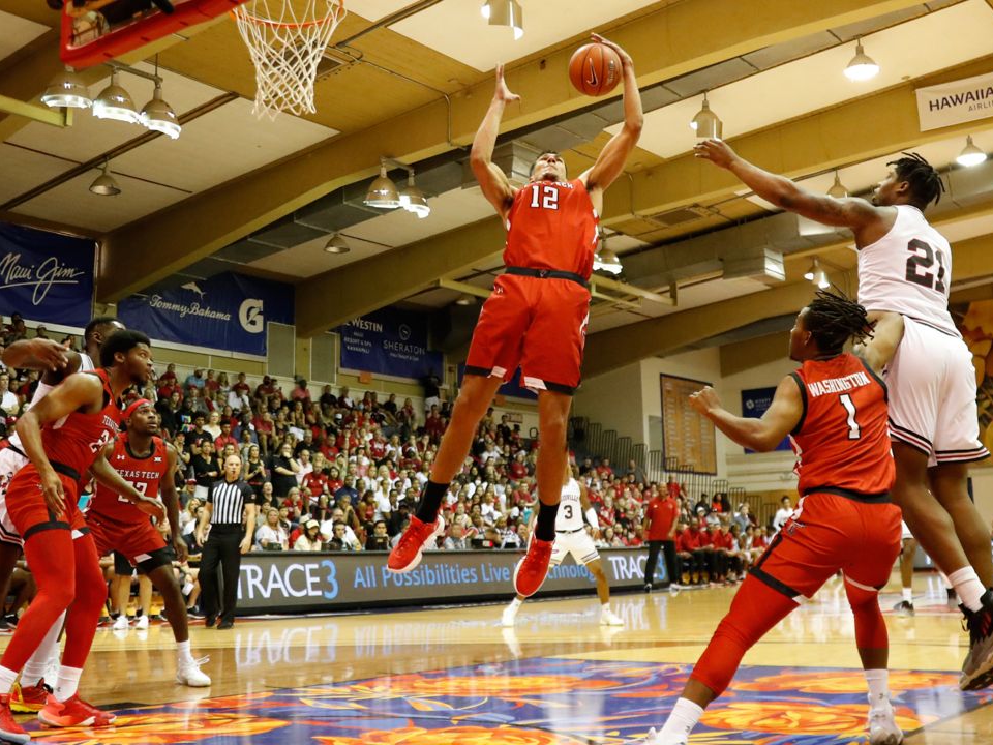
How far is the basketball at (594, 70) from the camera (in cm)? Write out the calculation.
Endpoints: (594, 42), (594, 97)
Physical span ≈ 26.6 cm
Apparent span = 97 - 42 = 55 px
Focal length ≈ 1050 px
Depth = focal length * physical span / apparent span = 1050 * 26.6 / 55 = 507.8 cm
